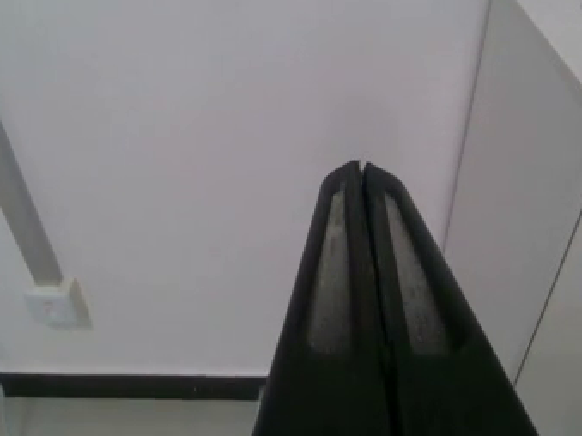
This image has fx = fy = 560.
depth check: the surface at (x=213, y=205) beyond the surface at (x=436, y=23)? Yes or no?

Yes

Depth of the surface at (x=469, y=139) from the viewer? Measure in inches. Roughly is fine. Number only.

28

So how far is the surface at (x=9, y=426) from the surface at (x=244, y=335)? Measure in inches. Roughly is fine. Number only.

19

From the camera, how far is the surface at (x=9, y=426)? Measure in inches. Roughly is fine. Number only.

43

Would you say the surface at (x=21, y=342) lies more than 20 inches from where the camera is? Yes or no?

Yes

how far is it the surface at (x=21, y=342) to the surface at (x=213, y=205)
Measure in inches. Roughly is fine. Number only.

20

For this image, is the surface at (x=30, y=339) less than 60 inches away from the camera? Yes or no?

Yes

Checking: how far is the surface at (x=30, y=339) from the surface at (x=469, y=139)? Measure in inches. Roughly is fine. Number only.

33

